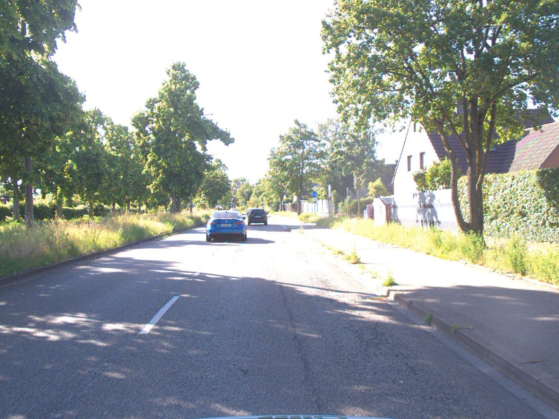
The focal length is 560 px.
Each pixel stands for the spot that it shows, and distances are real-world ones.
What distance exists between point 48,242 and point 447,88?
12242 millimetres

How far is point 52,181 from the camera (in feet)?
174

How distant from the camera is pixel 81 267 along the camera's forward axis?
49.7 ft

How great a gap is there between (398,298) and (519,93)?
9.93 m

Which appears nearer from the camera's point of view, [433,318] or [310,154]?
[433,318]

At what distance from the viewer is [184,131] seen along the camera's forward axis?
5516 centimetres

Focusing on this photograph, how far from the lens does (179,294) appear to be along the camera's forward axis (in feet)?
33.1

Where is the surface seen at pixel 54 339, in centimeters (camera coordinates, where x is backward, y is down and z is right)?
(-673, 148, -269)

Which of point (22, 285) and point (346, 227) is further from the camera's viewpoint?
point (346, 227)

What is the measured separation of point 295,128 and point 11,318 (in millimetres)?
63783

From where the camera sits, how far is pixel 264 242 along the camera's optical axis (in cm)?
2518

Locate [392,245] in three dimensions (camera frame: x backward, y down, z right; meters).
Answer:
(-18.97, 1.16, 3.80)

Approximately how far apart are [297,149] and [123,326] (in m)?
63.5

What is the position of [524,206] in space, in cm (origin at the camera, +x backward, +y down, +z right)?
(-1838, -10, 792)

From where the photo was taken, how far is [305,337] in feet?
22.2

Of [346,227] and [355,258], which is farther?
[346,227]

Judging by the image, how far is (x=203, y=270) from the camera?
13.8 m

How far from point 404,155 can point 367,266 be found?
30621 mm

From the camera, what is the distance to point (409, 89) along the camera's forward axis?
16267 millimetres

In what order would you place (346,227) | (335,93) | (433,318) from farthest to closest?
(346,227), (335,93), (433,318)

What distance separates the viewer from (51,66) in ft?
47.8

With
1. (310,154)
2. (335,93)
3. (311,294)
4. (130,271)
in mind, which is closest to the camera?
(311,294)

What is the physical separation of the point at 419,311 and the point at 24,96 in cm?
1068
